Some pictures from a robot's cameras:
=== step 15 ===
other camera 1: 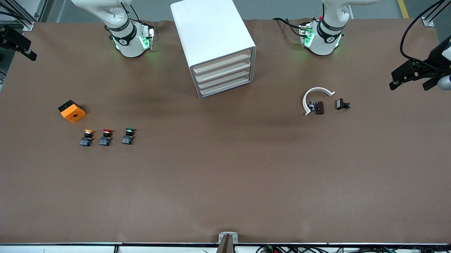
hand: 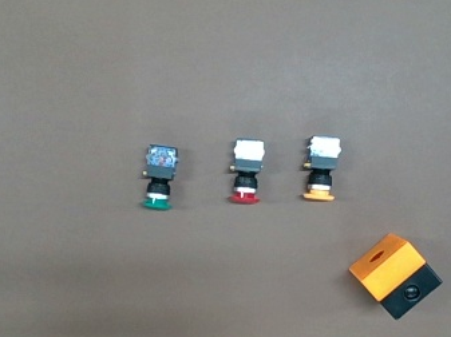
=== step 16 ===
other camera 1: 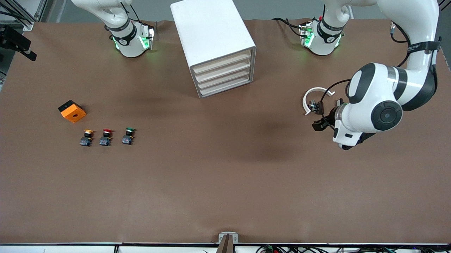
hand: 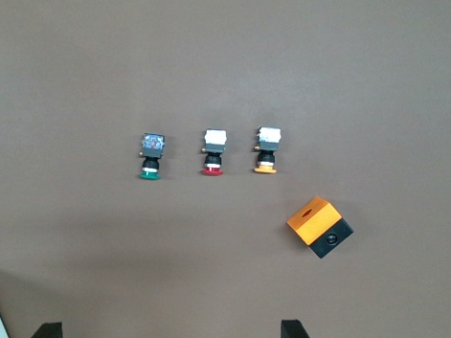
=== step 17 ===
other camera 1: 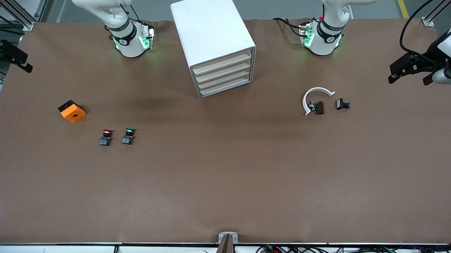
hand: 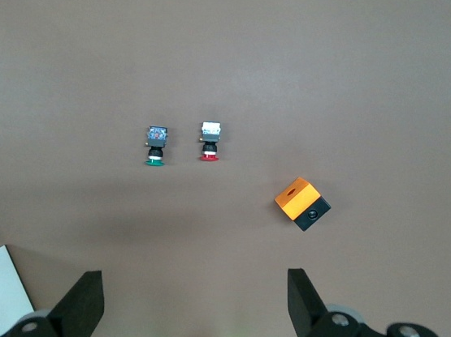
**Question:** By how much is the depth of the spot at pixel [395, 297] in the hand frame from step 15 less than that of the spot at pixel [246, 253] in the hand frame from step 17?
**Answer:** 99 mm.

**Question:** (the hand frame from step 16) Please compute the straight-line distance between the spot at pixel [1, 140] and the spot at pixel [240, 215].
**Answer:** 458 mm.

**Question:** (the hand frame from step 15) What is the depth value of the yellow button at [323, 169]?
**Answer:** 648 mm.

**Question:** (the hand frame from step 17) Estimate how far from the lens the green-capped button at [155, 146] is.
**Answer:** 623 mm.

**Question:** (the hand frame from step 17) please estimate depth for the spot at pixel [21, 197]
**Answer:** 650 mm.

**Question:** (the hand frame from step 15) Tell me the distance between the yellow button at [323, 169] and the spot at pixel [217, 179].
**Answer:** 134 mm.

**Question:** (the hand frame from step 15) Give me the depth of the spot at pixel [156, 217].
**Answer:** 673 mm.

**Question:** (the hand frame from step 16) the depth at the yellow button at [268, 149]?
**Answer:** 650 mm.

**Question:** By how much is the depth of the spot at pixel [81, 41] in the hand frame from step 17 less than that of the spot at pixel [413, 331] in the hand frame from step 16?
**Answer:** 102 mm.

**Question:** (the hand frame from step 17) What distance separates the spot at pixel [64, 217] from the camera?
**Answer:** 661 mm.

